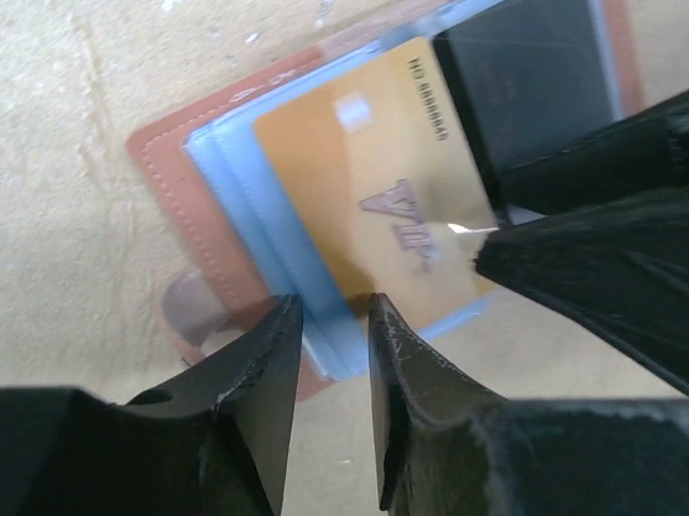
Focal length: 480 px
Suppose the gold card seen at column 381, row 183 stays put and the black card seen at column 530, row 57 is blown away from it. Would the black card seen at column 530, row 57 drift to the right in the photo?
yes
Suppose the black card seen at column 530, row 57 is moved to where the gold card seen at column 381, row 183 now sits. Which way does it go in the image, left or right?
left
